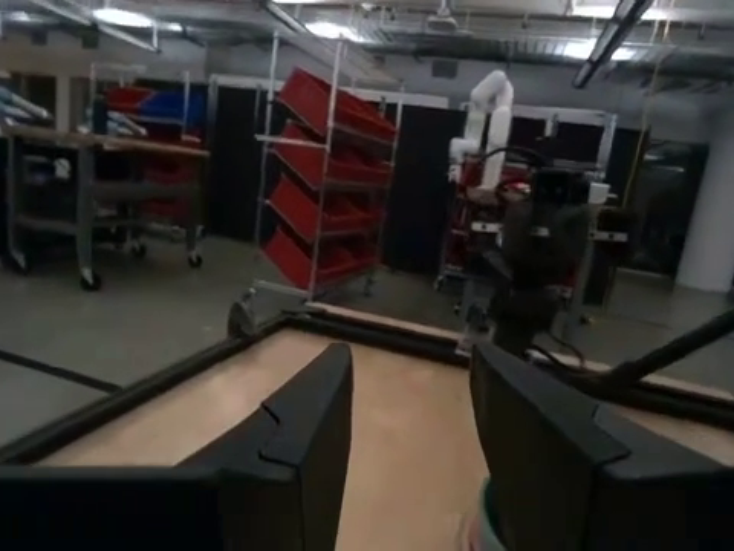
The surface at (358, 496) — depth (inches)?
16.8 in

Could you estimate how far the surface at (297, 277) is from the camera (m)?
3.355 m

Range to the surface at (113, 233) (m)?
4.381 m

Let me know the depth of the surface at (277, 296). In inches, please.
136.3 in

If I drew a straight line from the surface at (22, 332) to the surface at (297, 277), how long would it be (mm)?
1566 mm

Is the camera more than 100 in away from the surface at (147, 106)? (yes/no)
yes

